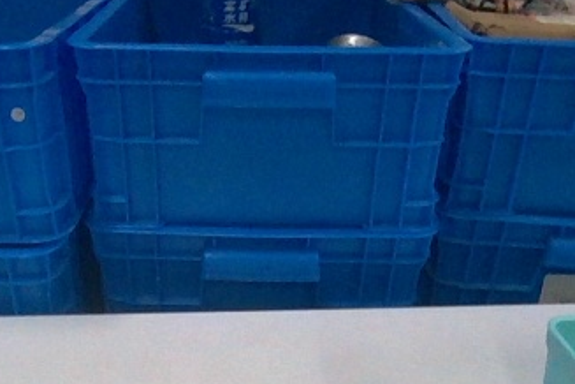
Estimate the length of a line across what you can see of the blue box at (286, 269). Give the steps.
Physical size ≈ 29.1 cm
Edges: (100, 267), (418, 272)
Size in the image = √((418 - 100)² + (272 - 267)²) = 318 px
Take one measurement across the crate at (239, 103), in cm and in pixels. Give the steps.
Physical size ≈ 29.0 cm
Edges: (88, 103), (447, 103)
Size in the image = 447 - 88 = 359 px
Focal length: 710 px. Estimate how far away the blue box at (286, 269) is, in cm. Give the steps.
Depth = focal length · physical size / size in the image = 710 · 29.1 / 318 = 65.0 cm
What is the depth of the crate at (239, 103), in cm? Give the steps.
Depth = focal length · physical size / size in the image = 710 · 29.0 / 359 = 57.4 cm
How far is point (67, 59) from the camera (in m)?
0.565
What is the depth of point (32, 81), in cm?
52.1
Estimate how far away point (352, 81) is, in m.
0.559
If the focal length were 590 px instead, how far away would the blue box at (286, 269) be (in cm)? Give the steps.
Depth = focal length · physical size / size in the image = 590 · 29.1 / 318 = 54.0 cm
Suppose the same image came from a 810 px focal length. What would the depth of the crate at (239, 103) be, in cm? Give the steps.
Depth = focal length · physical size / size in the image = 810 · 29.0 / 359 = 65.4 cm
